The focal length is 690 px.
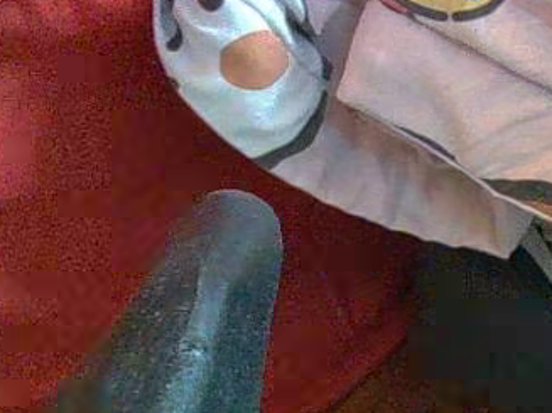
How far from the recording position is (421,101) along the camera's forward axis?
0.278 meters

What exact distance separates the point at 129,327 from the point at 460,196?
257mm

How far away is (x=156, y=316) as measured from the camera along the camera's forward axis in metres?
0.071

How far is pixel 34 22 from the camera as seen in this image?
0.272 metres

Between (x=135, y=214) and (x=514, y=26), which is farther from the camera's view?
(x=135, y=214)

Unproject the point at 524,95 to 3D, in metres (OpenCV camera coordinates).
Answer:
(0.097, -0.044, 0.257)

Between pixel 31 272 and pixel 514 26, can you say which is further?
pixel 31 272

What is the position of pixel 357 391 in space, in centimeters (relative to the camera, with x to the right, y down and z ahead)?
(7.4, 17.0, 62.7)

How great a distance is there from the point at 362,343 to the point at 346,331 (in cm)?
3.1

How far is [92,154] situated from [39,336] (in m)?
0.111

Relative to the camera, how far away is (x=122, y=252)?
1.234 feet

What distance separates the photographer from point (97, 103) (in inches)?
12.40

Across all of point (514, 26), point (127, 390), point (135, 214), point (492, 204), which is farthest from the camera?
point (135, 214)

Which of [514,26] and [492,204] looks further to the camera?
[492,204]

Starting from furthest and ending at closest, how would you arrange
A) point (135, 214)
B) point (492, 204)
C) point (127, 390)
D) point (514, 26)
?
point (135, 214) > point (492, 204) > point (514, 26) > point (127, 390)

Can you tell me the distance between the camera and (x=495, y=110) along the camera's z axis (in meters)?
0.265

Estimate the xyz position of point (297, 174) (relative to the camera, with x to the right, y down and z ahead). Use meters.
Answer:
(0.011, -0.015, 0.327)

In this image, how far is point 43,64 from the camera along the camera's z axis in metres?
0.287

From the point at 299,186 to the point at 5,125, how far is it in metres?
0.127

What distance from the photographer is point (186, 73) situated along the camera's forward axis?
29.4 cm

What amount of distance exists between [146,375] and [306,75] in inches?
9.75

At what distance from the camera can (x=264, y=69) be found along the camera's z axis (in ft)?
0.951

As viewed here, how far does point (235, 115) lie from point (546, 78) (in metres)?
0.130
